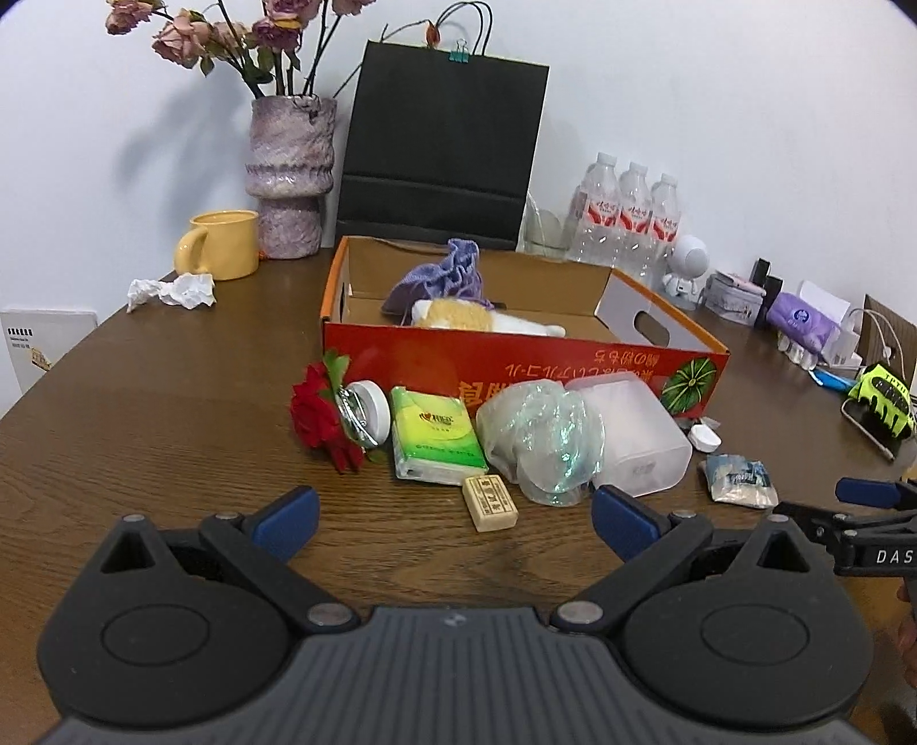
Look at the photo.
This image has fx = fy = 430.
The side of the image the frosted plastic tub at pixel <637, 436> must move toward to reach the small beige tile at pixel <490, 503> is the left.
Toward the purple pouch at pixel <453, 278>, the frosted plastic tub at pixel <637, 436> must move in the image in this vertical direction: up.
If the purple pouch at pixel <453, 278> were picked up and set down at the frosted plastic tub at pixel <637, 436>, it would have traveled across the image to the right.
